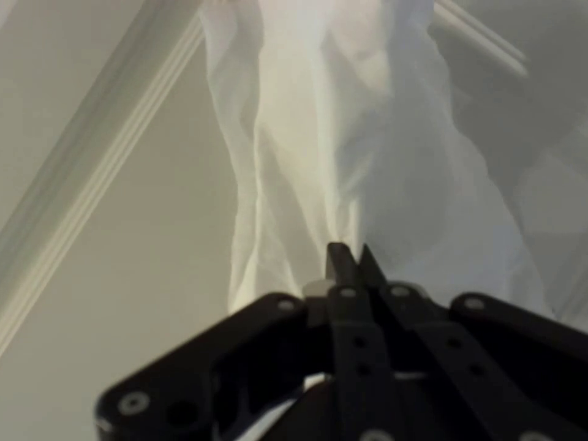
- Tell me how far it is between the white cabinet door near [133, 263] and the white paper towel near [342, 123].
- That's roughly 12.1 cm.
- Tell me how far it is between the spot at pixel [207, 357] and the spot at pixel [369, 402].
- That's roughly 3.7 cm.
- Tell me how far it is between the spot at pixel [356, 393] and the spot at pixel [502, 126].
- That's roughly 17.9 cm.
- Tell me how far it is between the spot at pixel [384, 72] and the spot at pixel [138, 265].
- That's roughly 14.0 cm.
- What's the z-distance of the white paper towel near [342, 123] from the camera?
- Around 16.1 cm.
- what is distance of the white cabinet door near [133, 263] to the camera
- Roughly 21.3 cm.
